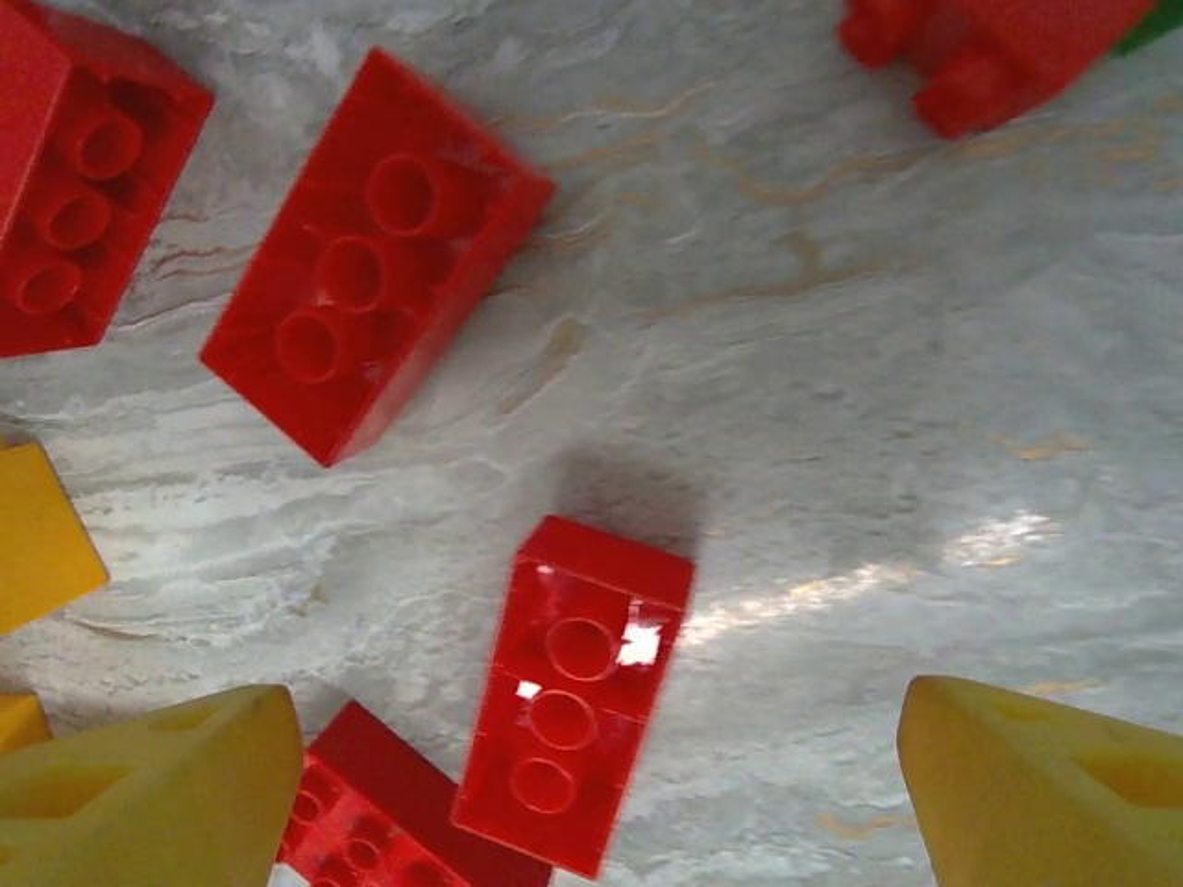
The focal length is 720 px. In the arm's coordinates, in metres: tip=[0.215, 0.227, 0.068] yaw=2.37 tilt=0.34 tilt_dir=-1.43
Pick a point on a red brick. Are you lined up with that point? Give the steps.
Red brick: at (575, 712)
Spot straight below the gripper: (653, 600)
Error right in the picture ≈ -0.015 m
Error up in the picture ≈ -0.025 m
Picture right, in the arm's axes = (cos(yaw), sin(yaw)) = (cos(2.37), sin(2.37)) = (-0.717, 0.697)
Picture up, in the arm's axes = (-sin(yaw), cos(yaw)) = (-0.697, -0.717)
Move = error right * picture right + error up * picture up = -0.015 * (-0.717, 0.697) + (-0.025) * (-0.697, -0.717) = (0.028, 0.007) m
Target = tip + move = (0.215, 0.227) + (0.028, 0.007) = (0.243, 0.234) m
Length of the move = sqrt(0.028^2 + 0.007^2) = 0.029 m
Lined up (within 0.02 m)? 0.029 >= 0.02, so no
